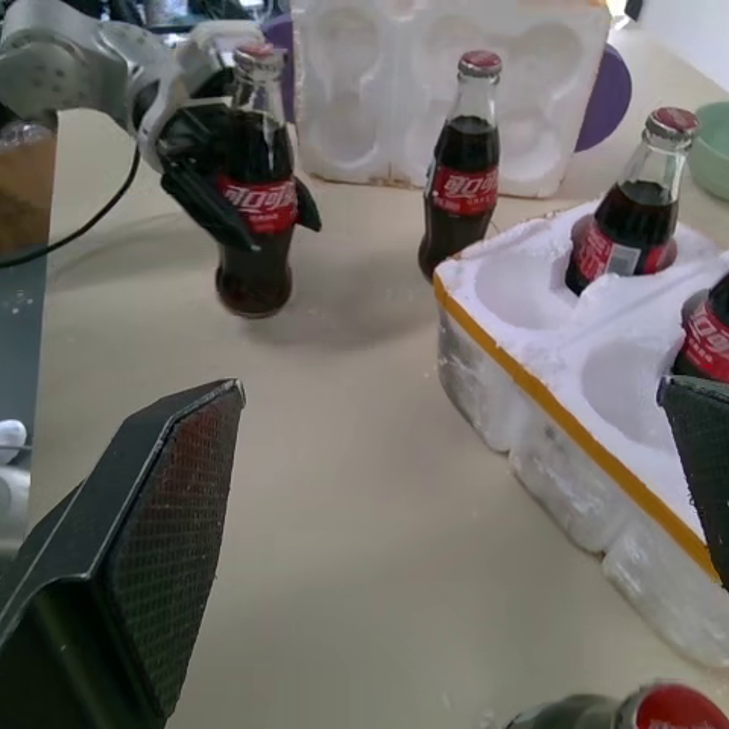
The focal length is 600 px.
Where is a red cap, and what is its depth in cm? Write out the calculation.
Position in the image: (669, 705)
Edge pixels: (637, 706), (716, 706)
Size in pixels = 716 - 637 = 79 px
Actual size ≈ 1.9 cm
Depth = focal length · actual size / size in pixels = 600 · 1.9 / 79 = 14.4 cm
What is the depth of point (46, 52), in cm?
36.8
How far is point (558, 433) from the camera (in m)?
0.311
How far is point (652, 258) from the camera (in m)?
0.361
